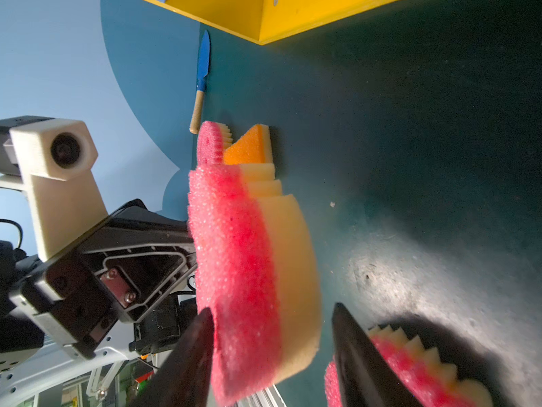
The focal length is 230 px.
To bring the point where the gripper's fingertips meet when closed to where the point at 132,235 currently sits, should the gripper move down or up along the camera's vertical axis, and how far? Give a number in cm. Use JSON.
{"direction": "up", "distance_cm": 2.5}

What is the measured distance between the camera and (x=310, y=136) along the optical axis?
0.246 m

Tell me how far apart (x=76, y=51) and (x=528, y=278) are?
74.6cm

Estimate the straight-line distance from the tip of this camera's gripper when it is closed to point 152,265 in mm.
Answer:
107

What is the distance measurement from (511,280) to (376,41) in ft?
0.579

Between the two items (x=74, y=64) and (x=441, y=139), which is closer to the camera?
(x=441, y=139)

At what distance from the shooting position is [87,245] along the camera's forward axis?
145 mm

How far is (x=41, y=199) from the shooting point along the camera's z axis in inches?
5.30

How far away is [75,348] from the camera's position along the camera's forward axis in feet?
0.486

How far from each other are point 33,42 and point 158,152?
1.005 ft

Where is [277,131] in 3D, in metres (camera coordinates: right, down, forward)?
(0.009, -0.090, 0.295)

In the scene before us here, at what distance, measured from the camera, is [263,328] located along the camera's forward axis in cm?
9.5

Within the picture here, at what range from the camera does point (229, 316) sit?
0.095 m

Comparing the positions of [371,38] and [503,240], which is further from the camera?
[371,38]

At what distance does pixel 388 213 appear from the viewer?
0.181 meters

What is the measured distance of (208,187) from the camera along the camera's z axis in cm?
11.3

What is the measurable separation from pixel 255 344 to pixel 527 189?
0.506ft

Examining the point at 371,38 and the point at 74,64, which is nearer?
the point at 371,38

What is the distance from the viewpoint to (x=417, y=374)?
0.474 feet

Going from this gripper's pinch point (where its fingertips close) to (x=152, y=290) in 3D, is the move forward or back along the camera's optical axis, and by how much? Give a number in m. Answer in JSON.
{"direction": "forward", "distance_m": 0.065}

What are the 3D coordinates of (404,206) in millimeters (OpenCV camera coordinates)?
(99, 1, 171)

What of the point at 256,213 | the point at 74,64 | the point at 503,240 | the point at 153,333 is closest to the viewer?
the point at 256,213

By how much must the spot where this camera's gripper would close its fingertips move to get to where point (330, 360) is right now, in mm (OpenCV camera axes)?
(62, 105, 148)

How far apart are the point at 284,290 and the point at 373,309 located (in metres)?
0.138

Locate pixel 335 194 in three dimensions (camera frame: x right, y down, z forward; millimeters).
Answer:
(63, -10, 223)

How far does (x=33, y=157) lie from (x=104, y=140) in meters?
0.539

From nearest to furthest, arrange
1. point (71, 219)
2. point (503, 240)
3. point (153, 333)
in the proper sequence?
1. point (503, 240)
2. point (71, 219)
3. point (153, 333)
